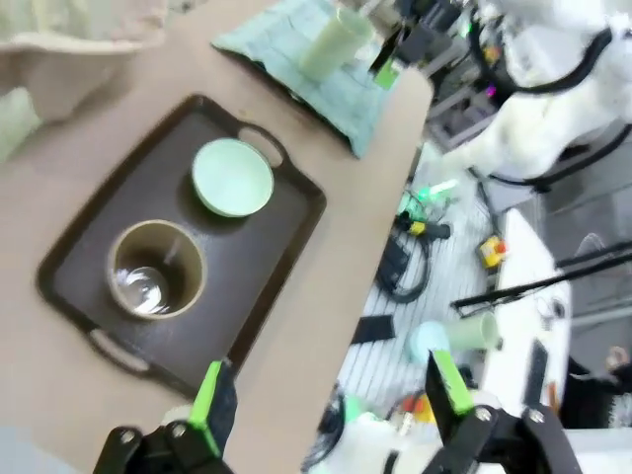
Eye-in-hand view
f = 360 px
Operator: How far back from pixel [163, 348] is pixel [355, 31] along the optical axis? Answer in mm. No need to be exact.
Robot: 200mm.
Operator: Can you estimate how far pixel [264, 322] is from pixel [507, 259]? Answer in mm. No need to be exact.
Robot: 941mm.
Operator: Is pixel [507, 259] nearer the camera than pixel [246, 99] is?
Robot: Nope.
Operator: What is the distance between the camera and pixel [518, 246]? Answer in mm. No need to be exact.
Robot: 1153mm.
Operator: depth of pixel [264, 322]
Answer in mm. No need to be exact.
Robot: 469mm.
